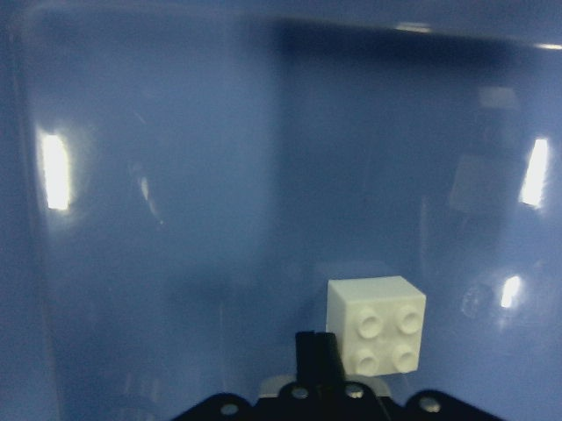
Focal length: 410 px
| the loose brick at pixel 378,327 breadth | 0.04 m. |
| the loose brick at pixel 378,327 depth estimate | 0.15 m. |
